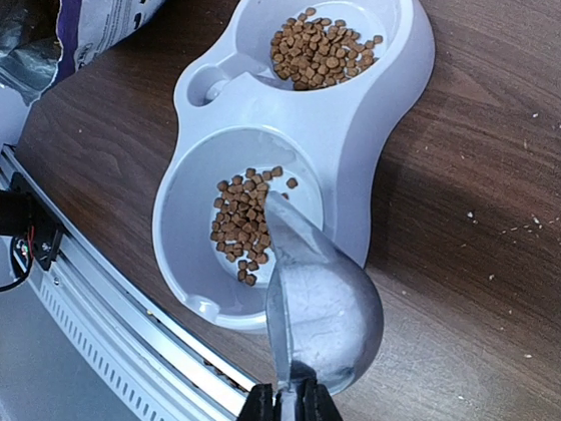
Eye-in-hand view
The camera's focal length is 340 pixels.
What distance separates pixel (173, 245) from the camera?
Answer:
0.241 metres
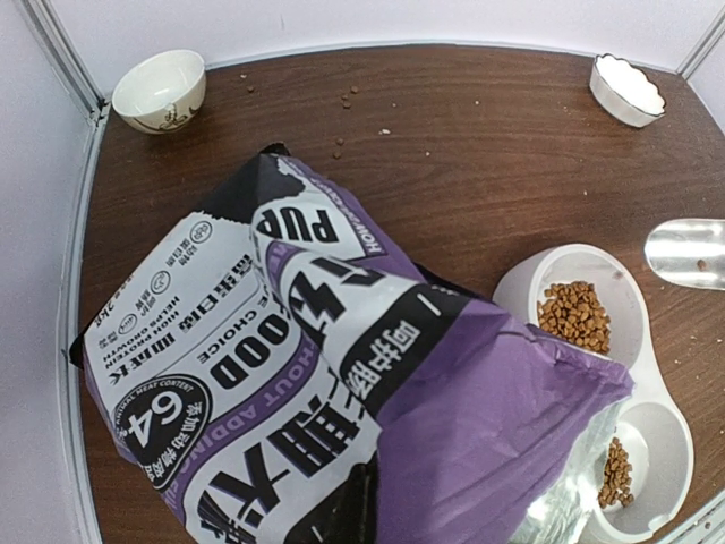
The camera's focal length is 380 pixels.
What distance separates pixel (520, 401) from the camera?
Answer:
0.074 metres
